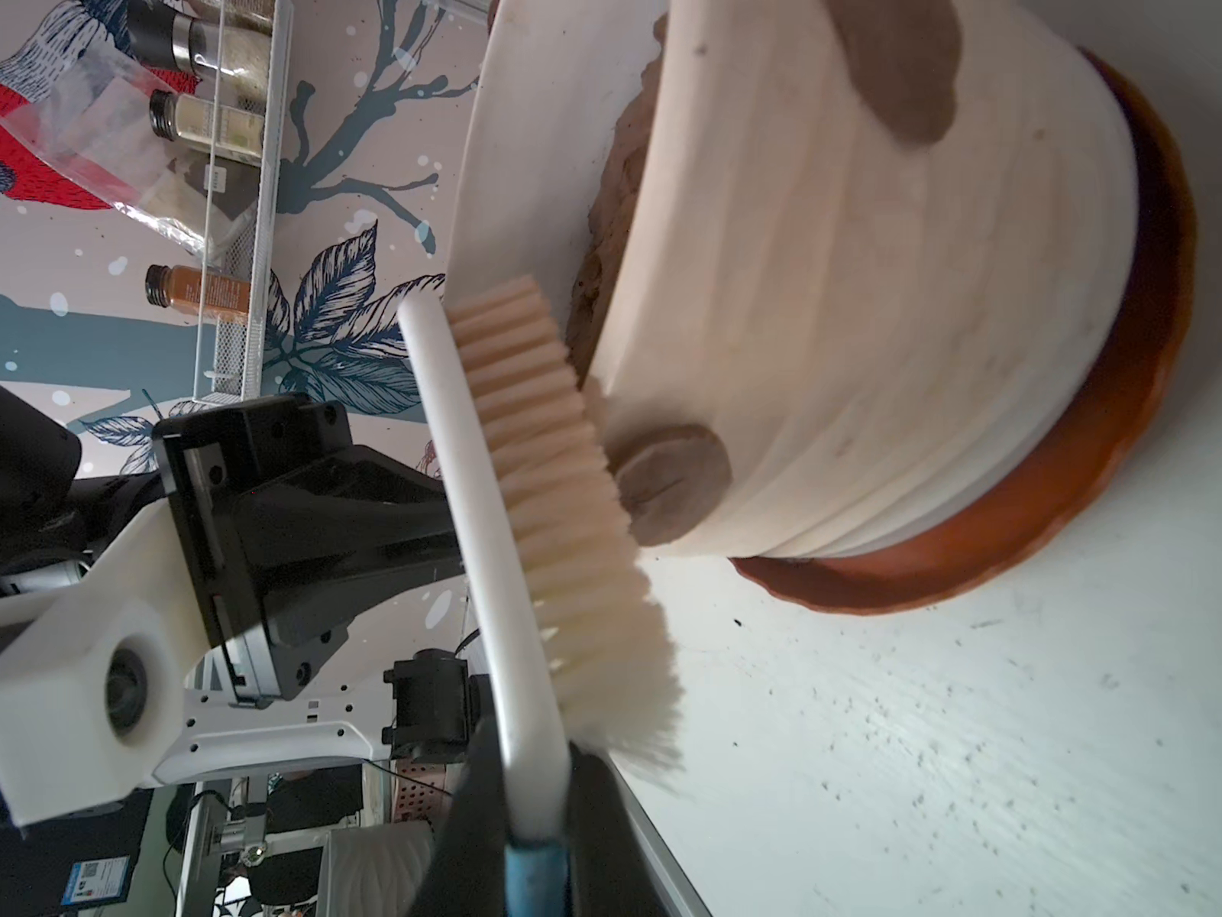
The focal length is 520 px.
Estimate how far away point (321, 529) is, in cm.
16.9
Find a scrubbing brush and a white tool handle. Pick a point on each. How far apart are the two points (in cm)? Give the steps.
Scrubbing brush: at (576, 644), depth: about 8.8 cm
White tool handle: at (530, 727), depth: about 7.7 cm
Difference in the image plane: about 1.1 cm
Depth difference = 8.8 - 7.7 = 1.1 cm
Straight-line distance = sqrt(difference in the image plane^2 + depth difference^2) = sqrt(1.1^2 + 1.1^2) = 1.6 cm
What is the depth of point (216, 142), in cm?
54.6
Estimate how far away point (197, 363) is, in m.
0.56
